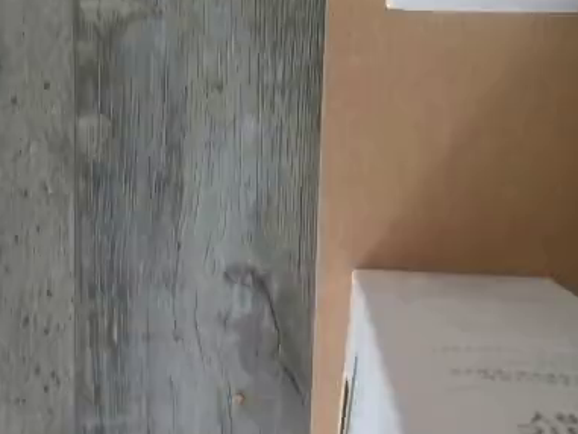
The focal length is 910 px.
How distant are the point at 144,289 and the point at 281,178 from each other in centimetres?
6.8

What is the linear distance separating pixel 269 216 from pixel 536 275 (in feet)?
0.377

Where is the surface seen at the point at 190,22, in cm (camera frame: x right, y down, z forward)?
(-3.8, -7.5, 35.5)

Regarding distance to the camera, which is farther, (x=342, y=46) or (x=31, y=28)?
(x=31, y=28)

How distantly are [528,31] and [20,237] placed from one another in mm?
206

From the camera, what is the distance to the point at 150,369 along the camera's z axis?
0.370 metres

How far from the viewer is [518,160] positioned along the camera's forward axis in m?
0.289

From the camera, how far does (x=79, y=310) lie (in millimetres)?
366

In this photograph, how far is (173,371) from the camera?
370 mm

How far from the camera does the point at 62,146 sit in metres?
0.359

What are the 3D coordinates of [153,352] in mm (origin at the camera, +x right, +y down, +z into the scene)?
(-53, 53, 369)

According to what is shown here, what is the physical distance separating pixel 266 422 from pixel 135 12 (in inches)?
6.64

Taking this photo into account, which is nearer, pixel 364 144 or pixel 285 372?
pixel 364 144

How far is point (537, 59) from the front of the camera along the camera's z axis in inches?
11.21

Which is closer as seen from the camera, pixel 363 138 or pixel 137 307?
pixel 363 138

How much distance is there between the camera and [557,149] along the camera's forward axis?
0.288 metres

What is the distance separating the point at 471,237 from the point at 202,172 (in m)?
0.118

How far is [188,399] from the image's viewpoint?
0.371m

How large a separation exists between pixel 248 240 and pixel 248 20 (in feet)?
0.282

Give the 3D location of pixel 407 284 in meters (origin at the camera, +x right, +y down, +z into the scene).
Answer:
(0.035, 0.020, 0.267)

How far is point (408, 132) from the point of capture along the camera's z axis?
28.9 centimetres
